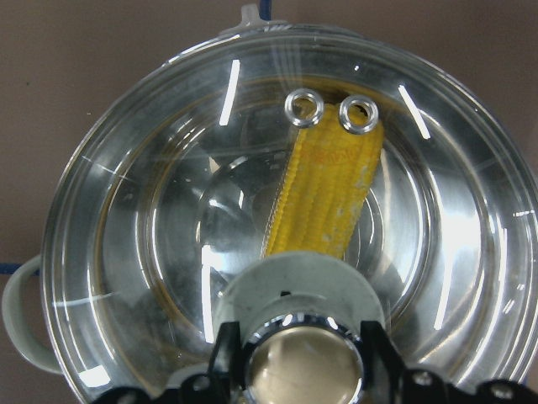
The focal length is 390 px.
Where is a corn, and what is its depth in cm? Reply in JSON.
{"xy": [333, 162], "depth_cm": 21.9}
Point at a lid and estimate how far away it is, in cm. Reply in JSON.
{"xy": [166, 195], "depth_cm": 24.2}
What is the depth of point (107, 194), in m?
0.193
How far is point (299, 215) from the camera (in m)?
0.226
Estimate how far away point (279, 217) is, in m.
0.235
